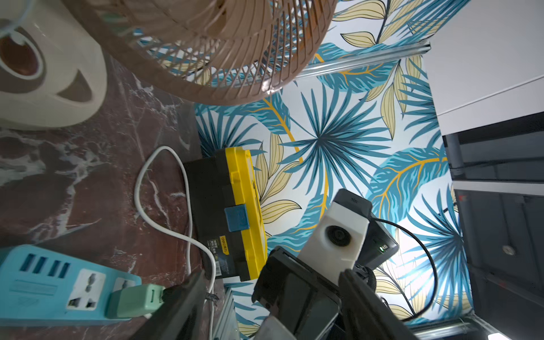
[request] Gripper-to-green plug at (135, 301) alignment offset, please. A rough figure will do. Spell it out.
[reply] left sixteen centimetres, down fourteen centimetres
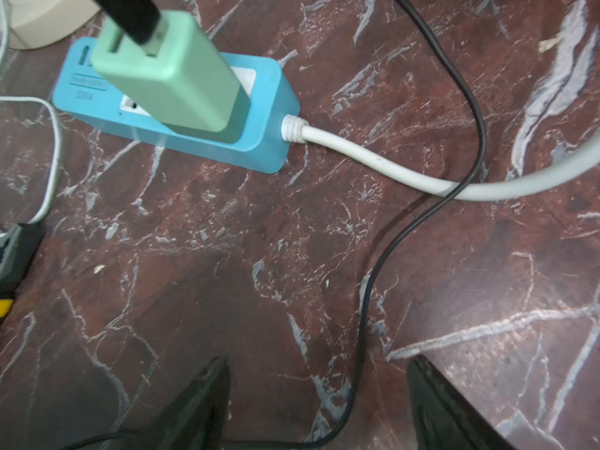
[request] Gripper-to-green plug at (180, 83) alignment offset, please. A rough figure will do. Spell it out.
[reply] left six centimetres, up nine centimetres
